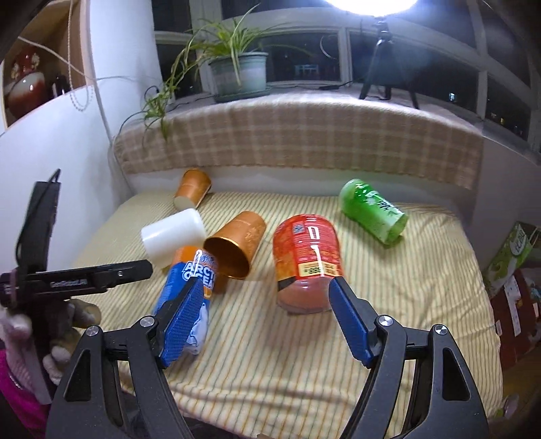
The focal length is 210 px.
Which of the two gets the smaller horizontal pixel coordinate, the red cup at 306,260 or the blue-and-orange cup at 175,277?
the blue-and-orange cup
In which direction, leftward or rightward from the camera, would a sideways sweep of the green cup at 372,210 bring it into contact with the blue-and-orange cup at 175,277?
leftward
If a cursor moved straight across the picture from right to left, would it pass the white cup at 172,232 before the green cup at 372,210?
no
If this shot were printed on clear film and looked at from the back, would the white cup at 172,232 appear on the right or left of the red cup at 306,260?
right
